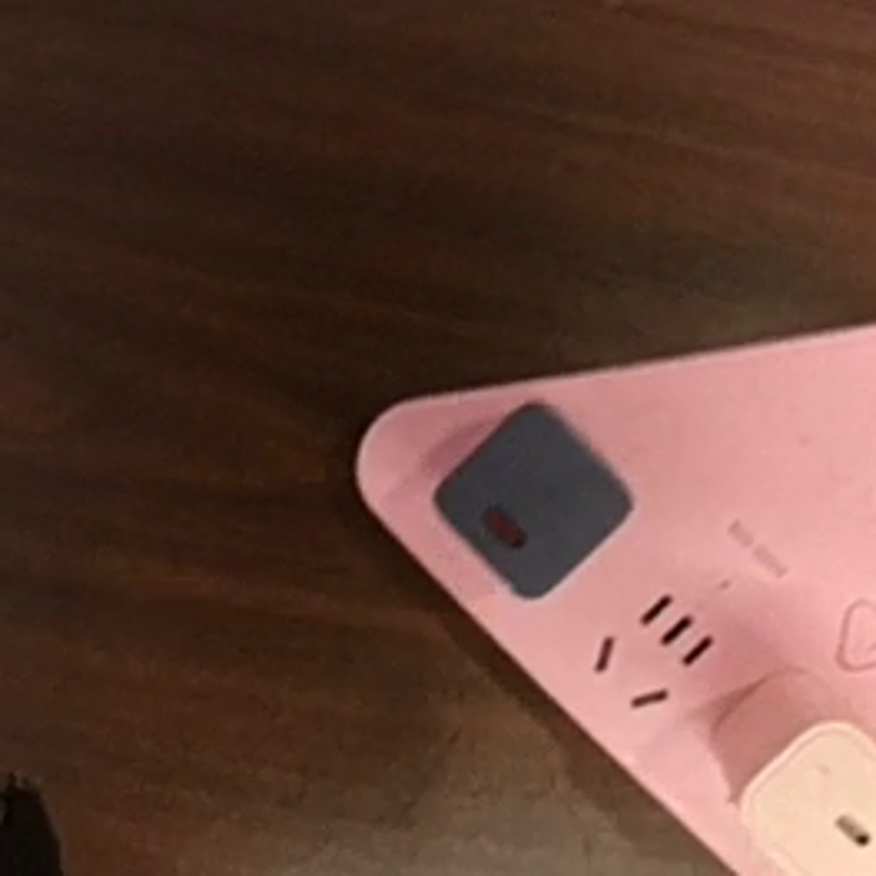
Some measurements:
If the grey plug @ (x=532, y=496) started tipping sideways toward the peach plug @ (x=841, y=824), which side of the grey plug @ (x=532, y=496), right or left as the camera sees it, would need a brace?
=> right
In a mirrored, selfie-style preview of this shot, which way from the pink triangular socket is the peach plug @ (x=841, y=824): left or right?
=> left
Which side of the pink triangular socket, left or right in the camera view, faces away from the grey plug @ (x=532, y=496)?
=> right
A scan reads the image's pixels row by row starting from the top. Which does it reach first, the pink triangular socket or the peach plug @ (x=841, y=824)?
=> the pink triangular socket
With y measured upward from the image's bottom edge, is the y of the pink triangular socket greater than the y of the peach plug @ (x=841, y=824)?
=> yes
